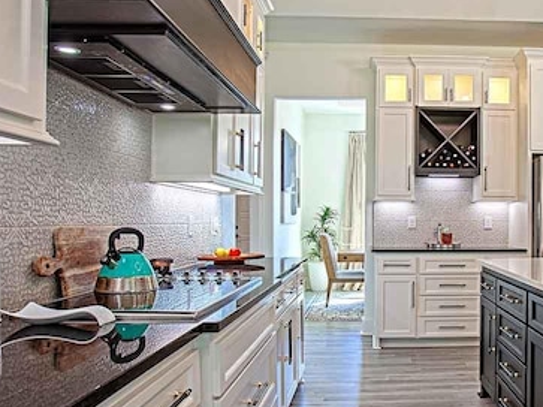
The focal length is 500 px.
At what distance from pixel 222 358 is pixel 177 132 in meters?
1.36

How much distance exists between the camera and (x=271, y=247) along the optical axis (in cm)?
531

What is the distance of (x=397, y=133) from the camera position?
4758 millimetres

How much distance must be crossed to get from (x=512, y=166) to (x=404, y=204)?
1.13 m

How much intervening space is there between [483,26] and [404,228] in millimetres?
2089

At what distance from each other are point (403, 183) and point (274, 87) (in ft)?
5.35

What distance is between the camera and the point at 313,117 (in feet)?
29.2

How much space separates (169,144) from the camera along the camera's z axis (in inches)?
98.9

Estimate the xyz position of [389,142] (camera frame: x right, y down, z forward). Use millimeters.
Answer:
(1154, -585, 4764)

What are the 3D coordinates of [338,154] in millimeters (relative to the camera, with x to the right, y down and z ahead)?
(1220, -855, 8854)

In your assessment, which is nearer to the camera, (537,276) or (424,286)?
(537,276)

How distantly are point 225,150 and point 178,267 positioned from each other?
728mm

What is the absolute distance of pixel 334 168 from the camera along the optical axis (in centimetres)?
887

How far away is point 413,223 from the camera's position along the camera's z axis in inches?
200

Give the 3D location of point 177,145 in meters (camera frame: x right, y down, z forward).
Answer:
(-0.44, -0.27, 2.52)

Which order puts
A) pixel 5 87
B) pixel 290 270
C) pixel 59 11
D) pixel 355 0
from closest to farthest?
pixel 5 87 < pixel 59 11 < pixel 290 270 < pixel 355 0

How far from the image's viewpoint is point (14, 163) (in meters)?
1.61

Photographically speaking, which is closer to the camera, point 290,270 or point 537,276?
point 537,276

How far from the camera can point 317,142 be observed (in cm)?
888

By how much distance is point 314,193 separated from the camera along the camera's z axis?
887 centimetres

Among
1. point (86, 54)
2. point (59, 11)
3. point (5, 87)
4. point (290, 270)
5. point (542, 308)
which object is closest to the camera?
point (5, 87)

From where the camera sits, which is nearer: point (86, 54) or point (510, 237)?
point (86, 54)

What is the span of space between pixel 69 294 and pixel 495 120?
13.8 feet
